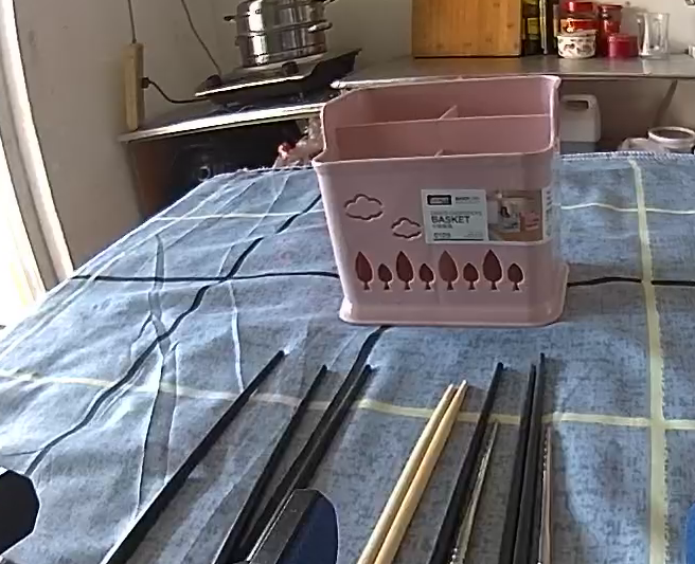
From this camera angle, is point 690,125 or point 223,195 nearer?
point 223,195

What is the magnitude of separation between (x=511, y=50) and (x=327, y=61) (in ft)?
1.583

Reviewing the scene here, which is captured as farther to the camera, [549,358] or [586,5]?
[586,5]

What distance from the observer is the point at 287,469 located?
1.027ft

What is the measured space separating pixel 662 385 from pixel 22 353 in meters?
0.477

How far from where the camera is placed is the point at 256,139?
1743mm

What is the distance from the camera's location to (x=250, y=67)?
5.442 ft

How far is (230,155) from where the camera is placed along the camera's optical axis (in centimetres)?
178.2

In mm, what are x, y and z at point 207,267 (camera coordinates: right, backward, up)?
(-126, -574, 14)

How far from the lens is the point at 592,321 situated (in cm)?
38.2

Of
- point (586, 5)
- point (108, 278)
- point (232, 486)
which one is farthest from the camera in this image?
point (586, 5)

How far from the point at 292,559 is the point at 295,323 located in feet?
1.136

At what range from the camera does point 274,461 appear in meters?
0.316

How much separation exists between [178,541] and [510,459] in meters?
0.160

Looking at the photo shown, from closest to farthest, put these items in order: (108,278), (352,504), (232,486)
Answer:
(352,504) → (232,486) → (108,278)

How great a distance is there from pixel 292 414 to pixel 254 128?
58.10 inches

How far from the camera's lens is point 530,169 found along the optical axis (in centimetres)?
35.4

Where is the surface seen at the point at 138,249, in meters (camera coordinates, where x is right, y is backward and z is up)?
(-0.221, -0.661, 0.037)

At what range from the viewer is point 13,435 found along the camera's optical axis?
39.0 centimetres

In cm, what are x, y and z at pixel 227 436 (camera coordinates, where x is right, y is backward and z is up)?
(-6.7, -34.4, -8.1)

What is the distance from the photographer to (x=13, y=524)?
0.148 metres

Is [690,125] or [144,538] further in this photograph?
[690,125]

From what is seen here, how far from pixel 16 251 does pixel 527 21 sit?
1496mm
